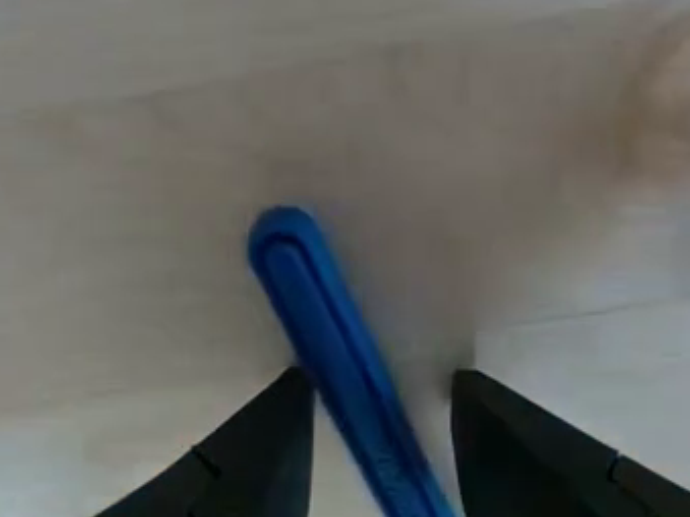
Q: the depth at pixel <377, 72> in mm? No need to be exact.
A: 81 mm
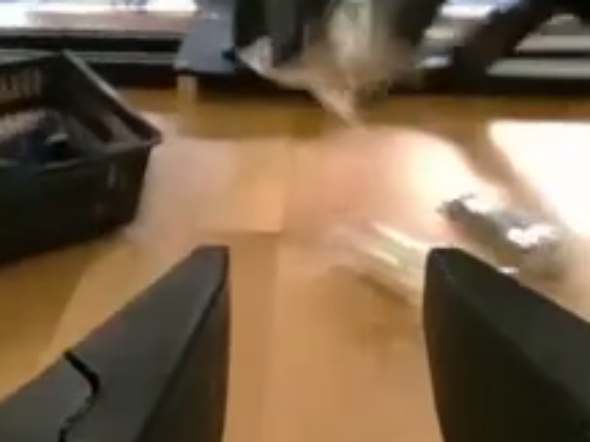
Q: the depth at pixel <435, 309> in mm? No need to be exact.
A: 103 mm
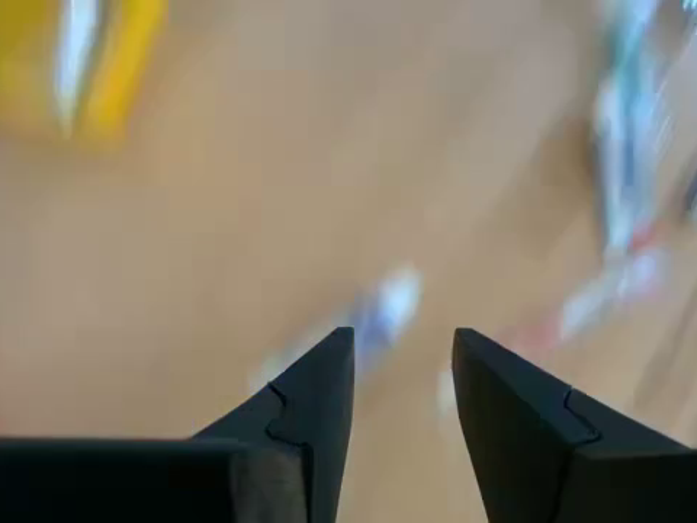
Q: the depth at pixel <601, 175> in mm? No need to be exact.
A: 296 mm
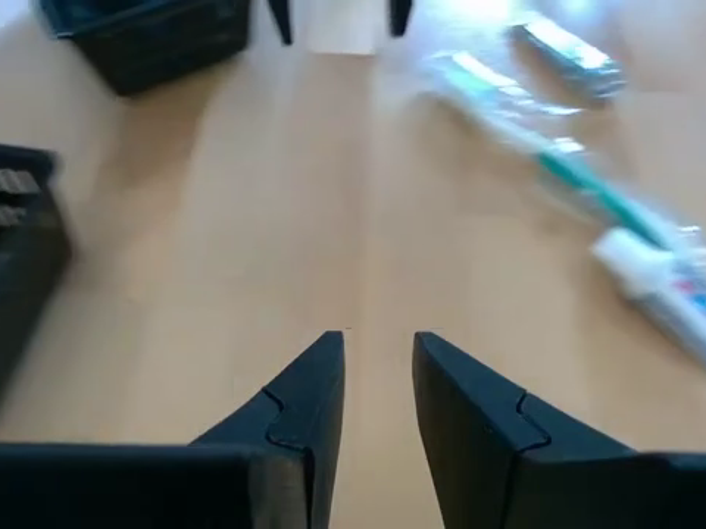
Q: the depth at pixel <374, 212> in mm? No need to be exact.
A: 234 mm
